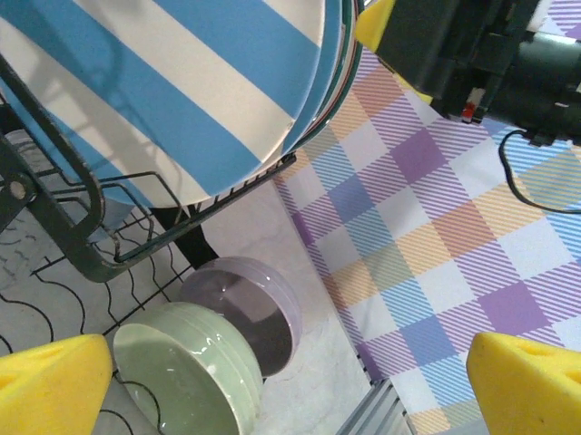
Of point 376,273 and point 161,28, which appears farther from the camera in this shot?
point 376,273

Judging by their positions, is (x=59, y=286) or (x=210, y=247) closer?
(x=59, y=286)

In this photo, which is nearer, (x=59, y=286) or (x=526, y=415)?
(x=526, y=415)

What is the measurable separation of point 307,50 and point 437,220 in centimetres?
64.2

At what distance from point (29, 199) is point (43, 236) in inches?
8.13

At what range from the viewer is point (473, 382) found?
0.302 feet

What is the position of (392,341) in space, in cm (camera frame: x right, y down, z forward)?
(23.9, 27.3, 79.0)

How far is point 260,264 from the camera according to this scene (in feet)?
1.326

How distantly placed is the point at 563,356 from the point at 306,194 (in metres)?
0.826

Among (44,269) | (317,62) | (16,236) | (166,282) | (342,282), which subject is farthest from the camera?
(342,282)

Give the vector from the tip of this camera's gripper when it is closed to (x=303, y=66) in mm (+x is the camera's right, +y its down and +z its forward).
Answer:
(8, -111, 84)

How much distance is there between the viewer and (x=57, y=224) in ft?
0.504

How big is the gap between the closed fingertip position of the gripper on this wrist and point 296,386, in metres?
0.529

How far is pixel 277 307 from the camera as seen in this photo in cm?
40.9

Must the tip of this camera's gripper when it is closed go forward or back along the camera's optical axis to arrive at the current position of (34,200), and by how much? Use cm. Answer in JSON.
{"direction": "forward", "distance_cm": 6.0}

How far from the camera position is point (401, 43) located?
0.203 m

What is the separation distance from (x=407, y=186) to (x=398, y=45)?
23.38 inches

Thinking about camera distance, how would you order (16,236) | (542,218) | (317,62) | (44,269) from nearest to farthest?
(317,62) → (16,236) → (44,269) → (542,218)

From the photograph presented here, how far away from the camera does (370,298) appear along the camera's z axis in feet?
2.671

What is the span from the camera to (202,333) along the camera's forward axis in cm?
29.5

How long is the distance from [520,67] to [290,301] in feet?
0.942

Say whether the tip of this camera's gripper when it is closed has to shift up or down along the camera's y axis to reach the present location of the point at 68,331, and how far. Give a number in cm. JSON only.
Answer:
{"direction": "down", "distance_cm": 7.7}

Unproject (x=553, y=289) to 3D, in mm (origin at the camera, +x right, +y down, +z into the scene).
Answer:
(480, 127, 631)

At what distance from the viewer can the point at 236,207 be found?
68.6cm

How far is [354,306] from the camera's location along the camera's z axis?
837 mm

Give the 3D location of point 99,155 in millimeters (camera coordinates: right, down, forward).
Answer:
(-116, -39, 220)

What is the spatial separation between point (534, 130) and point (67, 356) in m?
0.268
